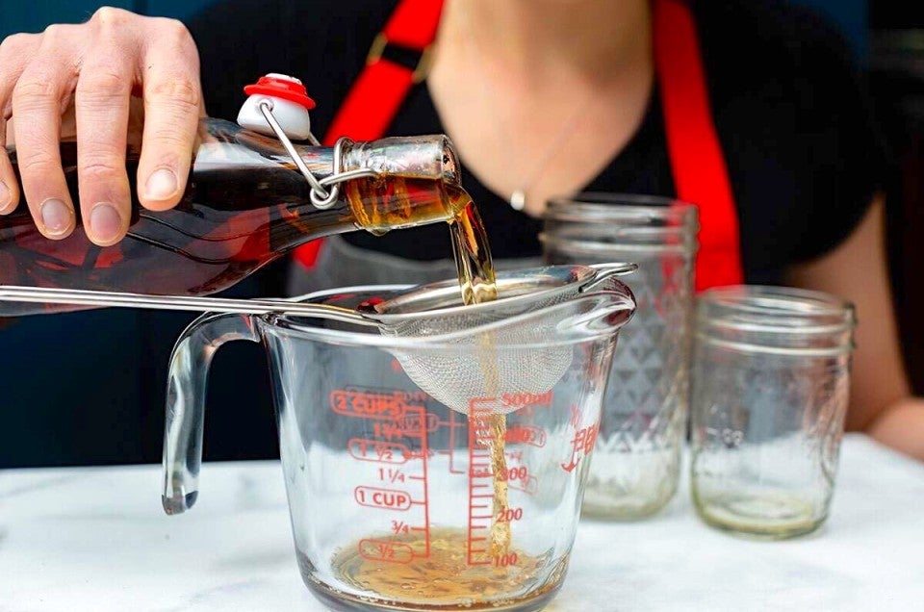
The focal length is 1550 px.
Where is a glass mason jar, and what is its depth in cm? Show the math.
Location: (642, 344)
Opposite edges: (628, 196), (645, 514)
Span in the image = √((645 - 628)² + (514 - 196)²) = 318 px
True span ≈ 12.7 cm
Distance = focal length · true span / span in the image = 1550 · 12.7 / 318 = 61.9 cm
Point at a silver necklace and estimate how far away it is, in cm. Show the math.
Location: (500, 131)
Opposite edges: (466, 12), (543, 169)
Span in the image = √((543 - 466)² + (169 - 12)²) = 175 px
True span ≈ 9.6 cm
Distance = focal length · true span / span in the image = 1550 · 9.6 / 175 = 85.0 cm
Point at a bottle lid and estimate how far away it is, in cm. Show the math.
Location: (280, 107)
Opposite edges: (244, 92), (310, 117)
Span in the image = √((310 - 244)² + (117 - 92)²) = 71 px
True span ≈ 2.3 cm
Distance = focal length · true span / span in the image = 1550 · 2.3 / 71 = 50.2 cm
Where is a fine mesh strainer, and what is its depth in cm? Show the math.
Location: (486, 333)
Opposite edges: (313, 298), (633, 307)
Span in the image = √((633 - 313)² + (307 - 298)²) = 320 px
True span ≈ 10.2 cm
Distance = focal length · true span / span in the image = 1550 · 10.2 / 320 = 49.4 cm
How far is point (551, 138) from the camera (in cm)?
84.9
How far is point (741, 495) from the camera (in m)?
0.603
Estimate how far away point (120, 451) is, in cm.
83.2
